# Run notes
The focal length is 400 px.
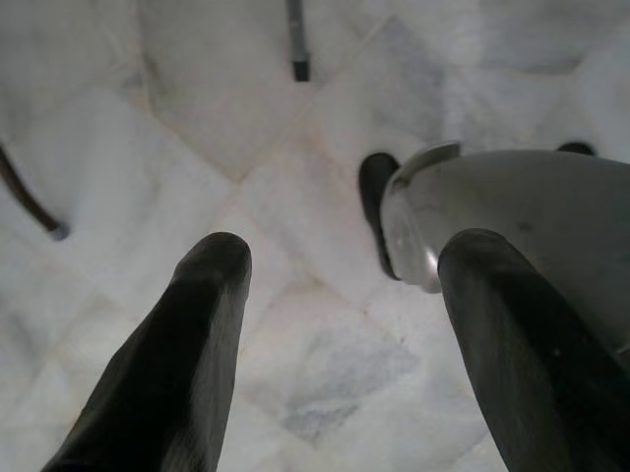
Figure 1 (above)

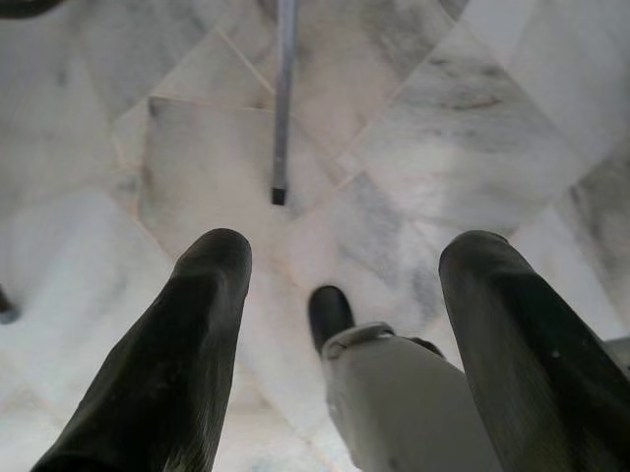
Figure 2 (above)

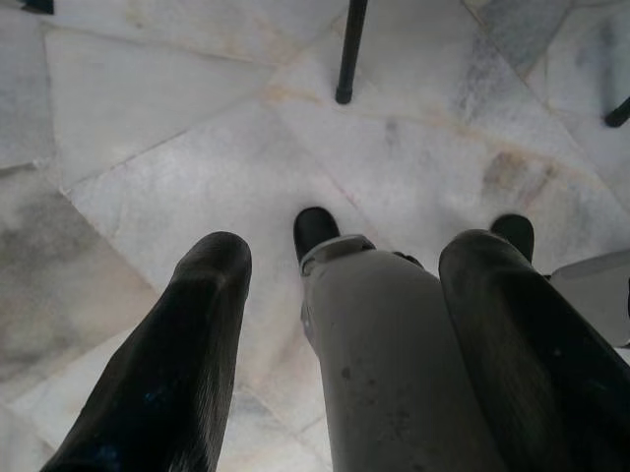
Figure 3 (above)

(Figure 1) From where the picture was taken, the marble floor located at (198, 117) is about 56 centimeters away.
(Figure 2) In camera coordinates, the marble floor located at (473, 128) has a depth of 66 centimeters.
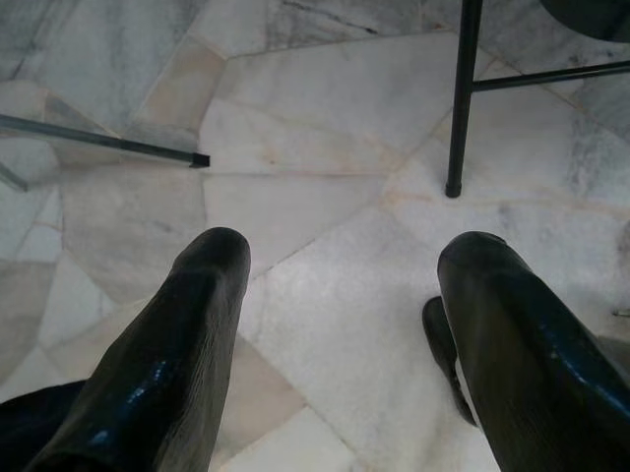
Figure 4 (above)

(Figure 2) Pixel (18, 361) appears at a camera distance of 58 centimeters.
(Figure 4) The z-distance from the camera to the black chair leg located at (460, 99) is 47 centimeters.
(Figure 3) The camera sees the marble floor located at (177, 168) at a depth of 58 centimeters.
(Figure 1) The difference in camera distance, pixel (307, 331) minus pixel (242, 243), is 52 centimeters.
